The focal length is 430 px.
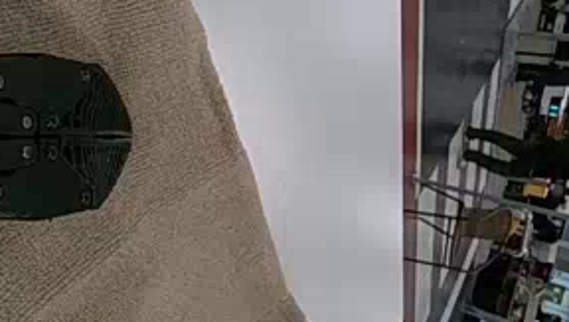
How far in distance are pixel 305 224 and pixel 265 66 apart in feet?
0.515

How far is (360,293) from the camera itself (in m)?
0.548

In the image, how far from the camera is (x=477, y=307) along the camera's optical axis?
26.639ft

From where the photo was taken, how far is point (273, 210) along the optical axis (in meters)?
0.333

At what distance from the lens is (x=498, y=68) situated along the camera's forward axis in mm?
5888

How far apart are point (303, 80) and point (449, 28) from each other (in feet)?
12.536

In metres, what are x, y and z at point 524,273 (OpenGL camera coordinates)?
(4.624, -2.165, -8.491)

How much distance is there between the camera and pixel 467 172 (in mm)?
5395

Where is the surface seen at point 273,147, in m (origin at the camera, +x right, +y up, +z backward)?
(-0.008, 0.011, -0.315)

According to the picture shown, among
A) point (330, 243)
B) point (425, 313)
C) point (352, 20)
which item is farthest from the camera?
point (425, 313)

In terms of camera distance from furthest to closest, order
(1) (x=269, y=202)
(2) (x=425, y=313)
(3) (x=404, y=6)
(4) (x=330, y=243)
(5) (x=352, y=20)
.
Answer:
(2) (x=425, y=313) > (3) (x=404, y=6) > (4) (x=330, y=243) > (5) (x=352, y=20) > (1) (x=269, y=202)

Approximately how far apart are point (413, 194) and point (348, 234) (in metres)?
3.389

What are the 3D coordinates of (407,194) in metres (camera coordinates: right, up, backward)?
(1.012, -0.272, -3.578)

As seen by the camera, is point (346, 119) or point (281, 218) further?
point (346, 119)

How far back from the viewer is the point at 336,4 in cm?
34.6

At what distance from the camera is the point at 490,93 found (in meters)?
5.718

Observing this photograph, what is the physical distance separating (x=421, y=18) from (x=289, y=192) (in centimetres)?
310.9

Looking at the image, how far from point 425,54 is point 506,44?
3314 mm

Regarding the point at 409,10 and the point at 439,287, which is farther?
the point at 439,287

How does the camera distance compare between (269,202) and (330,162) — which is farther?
(330,162)

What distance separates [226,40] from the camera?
0.249m

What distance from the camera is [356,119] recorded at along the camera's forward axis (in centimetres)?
42.7

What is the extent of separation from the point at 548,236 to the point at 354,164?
1070.8 centimetres
